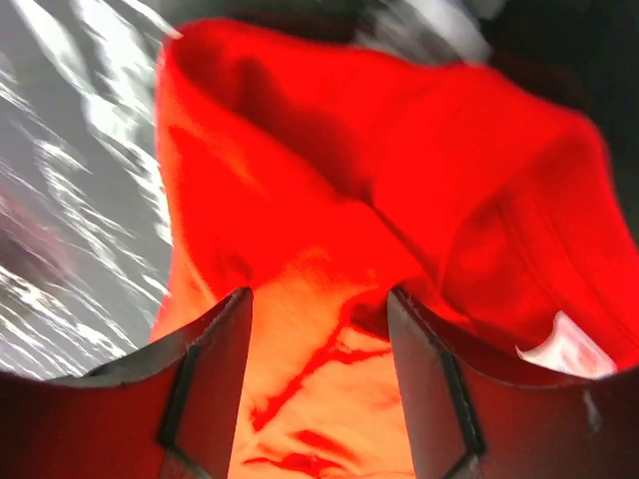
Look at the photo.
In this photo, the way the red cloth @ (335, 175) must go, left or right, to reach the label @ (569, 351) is right.
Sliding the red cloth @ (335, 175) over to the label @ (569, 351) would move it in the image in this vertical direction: down.
